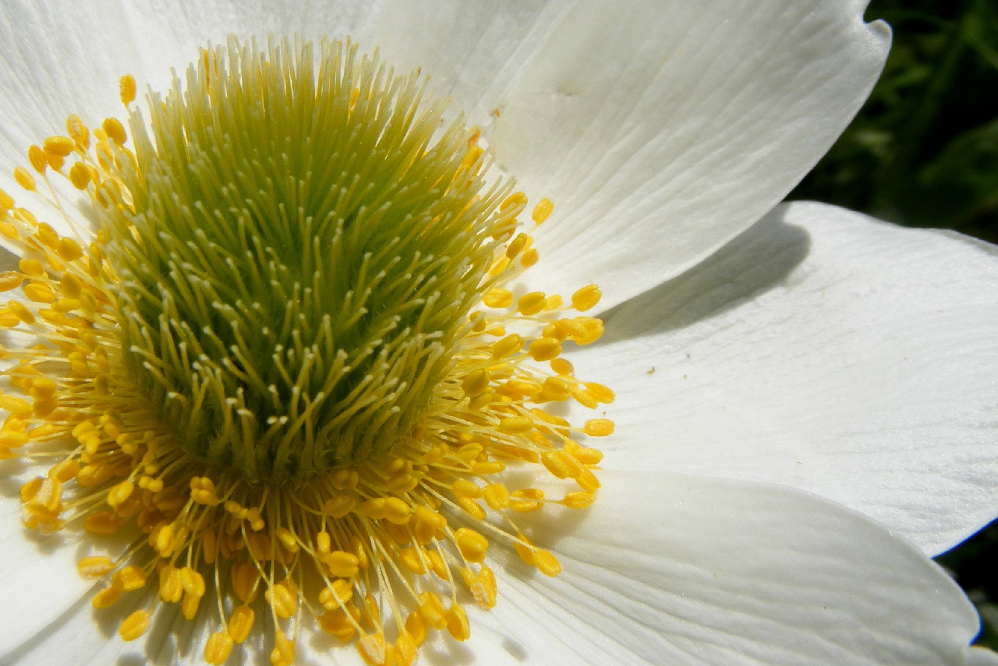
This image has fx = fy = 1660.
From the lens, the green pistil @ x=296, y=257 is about 5.0 centimeters away.
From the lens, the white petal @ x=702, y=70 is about 5.6 centimeters away.
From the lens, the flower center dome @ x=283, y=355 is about 5.0 centimeters away.
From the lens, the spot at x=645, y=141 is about 5.7 centimeters away.
